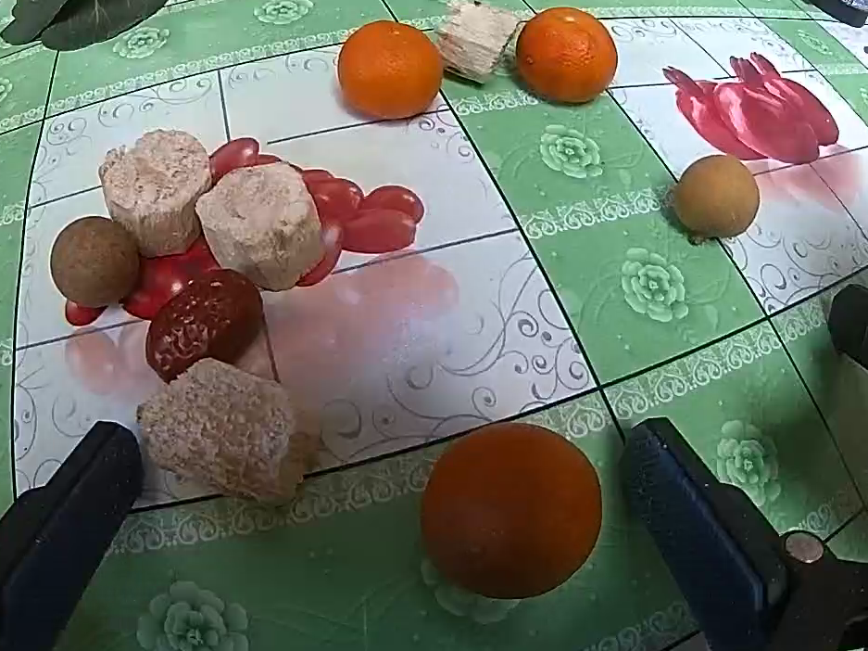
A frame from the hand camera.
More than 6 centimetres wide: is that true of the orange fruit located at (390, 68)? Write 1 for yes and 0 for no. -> 0
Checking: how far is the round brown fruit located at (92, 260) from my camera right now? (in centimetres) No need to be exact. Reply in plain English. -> From the viewpoint of this photo, the round brown fruit located at (92, 260) is 12 centimetres away.
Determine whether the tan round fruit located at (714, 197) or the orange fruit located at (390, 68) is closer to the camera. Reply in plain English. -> Between the tan round fruit located at (714, 197) and the orange fruit located at (390, 68), the one more in the foreground is the tan round fruit.
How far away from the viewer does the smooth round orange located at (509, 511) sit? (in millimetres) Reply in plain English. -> The smooth round orange located at (509, 511) sits 82 millimetres from the camera.
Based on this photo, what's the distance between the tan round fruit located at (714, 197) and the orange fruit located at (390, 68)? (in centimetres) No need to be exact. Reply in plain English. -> The tan round fruit located at (714, 197) and the orange fruit located at (390, 68) are 10 centimetres apart.
